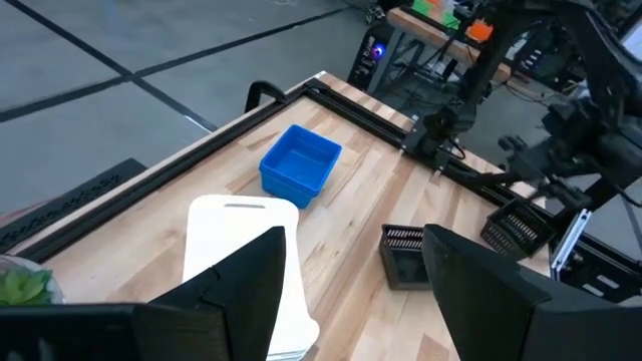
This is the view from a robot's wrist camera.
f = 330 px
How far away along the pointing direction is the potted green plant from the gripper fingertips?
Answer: Approximately 13.1 centimeters.
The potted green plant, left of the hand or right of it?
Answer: left
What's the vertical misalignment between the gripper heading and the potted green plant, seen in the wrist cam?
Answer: Shift 12.2 centimeters down to line up.
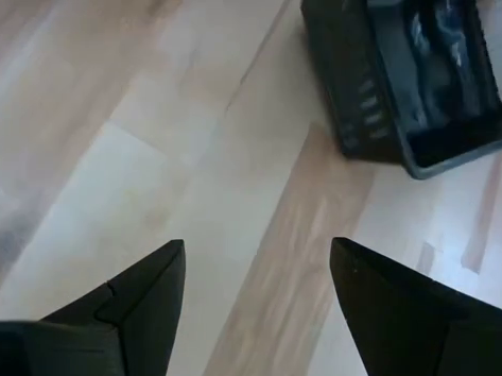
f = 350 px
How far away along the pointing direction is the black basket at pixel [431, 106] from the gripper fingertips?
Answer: Approximately 10.4 centimeters.
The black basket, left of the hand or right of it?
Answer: right
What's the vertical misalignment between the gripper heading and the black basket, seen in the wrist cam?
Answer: Shift 3.6 centimeters up to line up.
